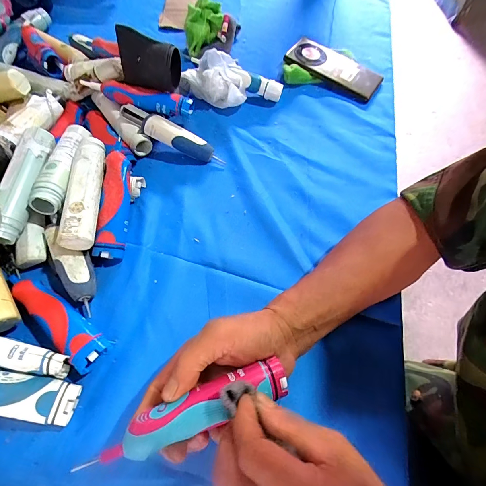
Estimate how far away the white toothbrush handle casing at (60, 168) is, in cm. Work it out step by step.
Edge pixels: (75, 124), (40, 213)
Physical size ≈ 11.9 cm
Size in the image = √((75 − 40)² + (213 − 124)²) = 96 px
Focal length ≈ 300 px
Distance = focal length × physical size / size in the image = 300 × 11.9 / 96 = 37.2 cm
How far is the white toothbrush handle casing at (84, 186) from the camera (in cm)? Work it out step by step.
Edge pixels: (95, 138), (72, 250)
Physical size ≈ 13.5 cm
Size in the image = √((95 − 72)² + (250 − 138)²) = 114 px
Distance = focal length × physical size / size in the image = 300 × 13.5 / 114 = 35.5 cm
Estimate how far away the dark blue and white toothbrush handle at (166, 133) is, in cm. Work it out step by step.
Edge pixels: (120, 110), (224, 162)
Physical size ≈ 16.1 cm
Size in the image = √((224 − 120)² + (162 − 110)²) = 116 px
Distance = focal length × physical size / size in the image = 300 × 16.1 / 116 = 41.6 cm
